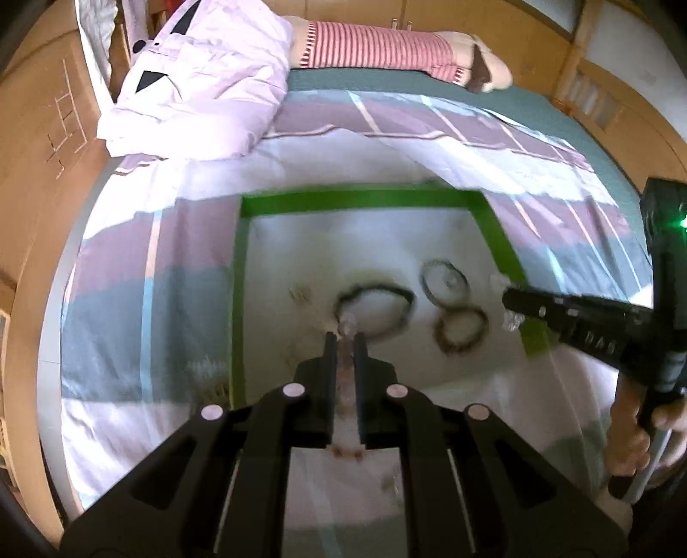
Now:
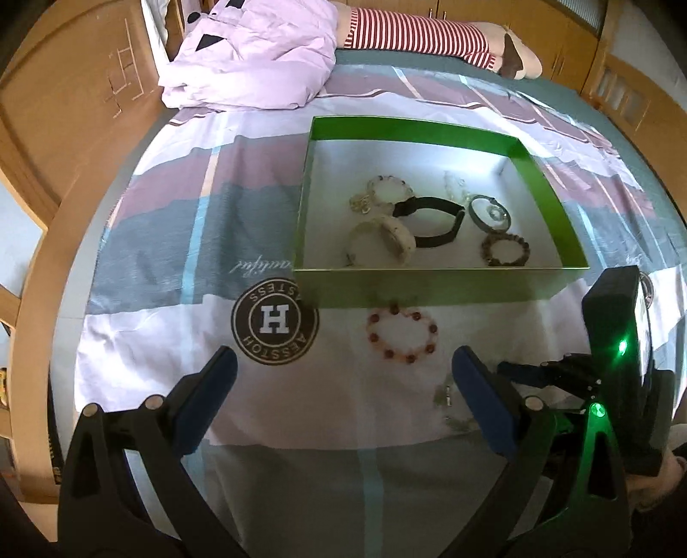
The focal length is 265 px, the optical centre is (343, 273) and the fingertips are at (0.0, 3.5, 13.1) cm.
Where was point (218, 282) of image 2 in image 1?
[172, 382]
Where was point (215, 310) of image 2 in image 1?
[173, 413]
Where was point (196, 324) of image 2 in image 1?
[160, 422]
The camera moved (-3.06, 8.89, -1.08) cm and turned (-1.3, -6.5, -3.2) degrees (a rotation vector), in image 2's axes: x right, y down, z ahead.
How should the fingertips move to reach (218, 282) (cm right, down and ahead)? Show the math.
In image 1: (172, 382)
Lens distortion: too large to triangulate
Depth by eye ≈ 23.8 cm
Right of the camera ≈ -12.2 cm
Down from the camera ≈ 0.9 cm
Offset = (right, down, depth) − fingertips = (-12.2, 0.9, 23.8) − (0.0, 3.5, 13.1) = (-12.2, -2.6, 10.7) cm
Between the fingers? no
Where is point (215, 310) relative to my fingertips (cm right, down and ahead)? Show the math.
In image 1: (173, 413)
Lens distortion: too large to triangulate
Depth by eye ≈ 22.1 cm
Right of the camera ≈ -11.8 cm
Down from the camera ≈ 3.4 cm
Offset = (right, down, depth) − fingertips = (-11.8, 3.4, 22.1) − (0.0, 3.5, 13.1) = (-11.8, -0.1, 9.0) cm
Between the fingers? no
